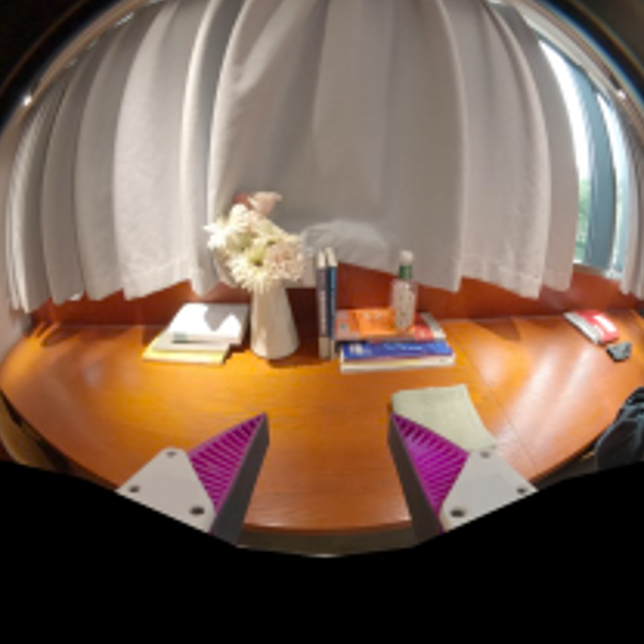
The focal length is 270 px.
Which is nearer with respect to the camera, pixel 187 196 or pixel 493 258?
pixel 187 196

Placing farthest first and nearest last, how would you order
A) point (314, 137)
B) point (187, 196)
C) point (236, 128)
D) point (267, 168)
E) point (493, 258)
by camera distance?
1. point (493, 258)
2. point (267, 168)
3. point (314, 137)
4. point (187, 196)
5. point (236, 128)

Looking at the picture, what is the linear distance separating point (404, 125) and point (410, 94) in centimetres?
9.9

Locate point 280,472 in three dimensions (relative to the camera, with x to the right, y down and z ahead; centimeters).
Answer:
(-7.1, 25.4, 40.4)

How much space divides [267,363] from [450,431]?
452 millimetres

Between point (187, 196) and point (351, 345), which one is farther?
point (351, 345)

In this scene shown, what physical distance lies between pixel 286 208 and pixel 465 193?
1.517ft

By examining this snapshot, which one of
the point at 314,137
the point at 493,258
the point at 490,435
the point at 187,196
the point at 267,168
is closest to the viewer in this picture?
the point at 490,435

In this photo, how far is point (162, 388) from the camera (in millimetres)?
574

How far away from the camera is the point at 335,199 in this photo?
669 millimetres

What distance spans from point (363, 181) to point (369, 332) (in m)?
0.401

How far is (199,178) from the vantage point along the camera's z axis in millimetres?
504

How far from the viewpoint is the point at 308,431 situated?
0.482 metres

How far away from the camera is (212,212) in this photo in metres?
0.529

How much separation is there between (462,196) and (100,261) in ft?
3.453

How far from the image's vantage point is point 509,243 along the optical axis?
23.94 inches

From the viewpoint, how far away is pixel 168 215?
2.067 feet

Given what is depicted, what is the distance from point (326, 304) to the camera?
1.991 ft

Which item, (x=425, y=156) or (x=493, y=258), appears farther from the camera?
(x=493, y=258)

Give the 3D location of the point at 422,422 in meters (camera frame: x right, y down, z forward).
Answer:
(0.194, 0.197, 0.476)

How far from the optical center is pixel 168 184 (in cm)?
59.2

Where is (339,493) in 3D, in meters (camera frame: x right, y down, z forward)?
(0.026, 0.272, 0.364)

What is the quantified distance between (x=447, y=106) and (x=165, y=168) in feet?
2.473
